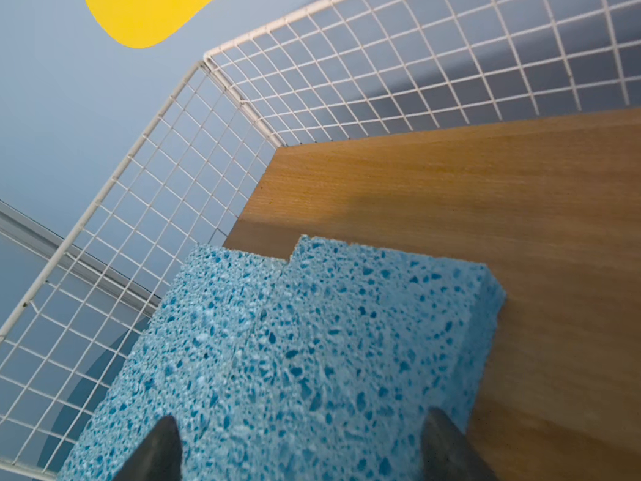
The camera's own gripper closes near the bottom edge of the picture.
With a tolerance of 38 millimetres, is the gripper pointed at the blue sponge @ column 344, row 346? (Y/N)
Y.

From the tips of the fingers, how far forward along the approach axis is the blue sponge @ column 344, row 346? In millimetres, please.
Roughly 31 millimetres.

